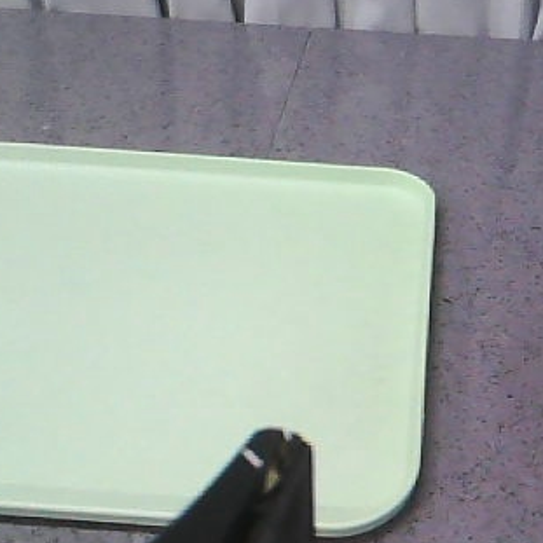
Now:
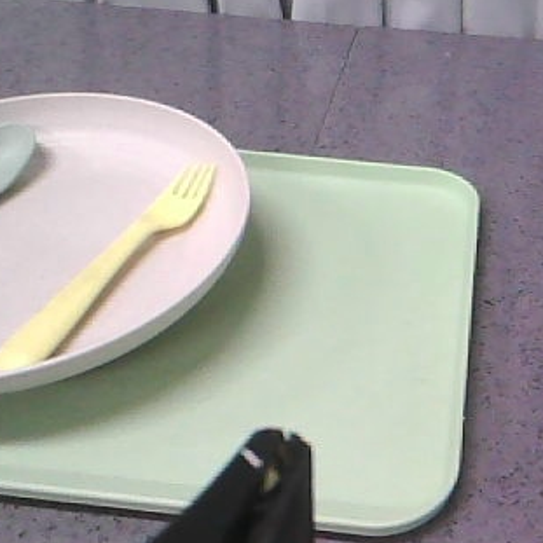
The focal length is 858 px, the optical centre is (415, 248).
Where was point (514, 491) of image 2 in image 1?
[474, 487]
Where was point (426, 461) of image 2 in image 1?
[387, 461]
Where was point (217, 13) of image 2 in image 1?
[168, 17]
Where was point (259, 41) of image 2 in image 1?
[211, 44]
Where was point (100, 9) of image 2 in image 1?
[47, 16]
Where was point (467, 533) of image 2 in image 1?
[428, 530]
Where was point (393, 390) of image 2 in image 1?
[353, 391]
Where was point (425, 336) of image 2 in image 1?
[384, 335]
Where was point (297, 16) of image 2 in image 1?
[250, 19]
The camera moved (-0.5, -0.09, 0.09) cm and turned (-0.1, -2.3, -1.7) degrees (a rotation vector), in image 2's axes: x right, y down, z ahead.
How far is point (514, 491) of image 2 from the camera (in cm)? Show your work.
In image 1: (474, 487)
Lens distortion: small
With the camera's turn undone = (474, 487) rotated by (0.1, 2.3, 1.7) degrees = (502, 488)
Disparity in x = 502 - 514 = -12 px
Pixels from centre = 502 - 415 = 87 px
Depth = (focal length · move right - pixels from centre · move ahead) / disparity = (858 · (-0.5) - 87 · 0.09) / (-12) = (-429 - 7.83) / (-12) = -436.83 / (-12) = 36.4 cm
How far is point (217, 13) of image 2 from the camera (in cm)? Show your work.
In image 1: (168, 17)
Lens distortion: small
With the camera's turn undone = (168, 17) rotated by (0.1, 2.3, 1.7) degrees = (212, 11)
Disparity in x = 212 - 217 = -5 px, too small to triangulate
Depth by eye ≈ 75.2 cm
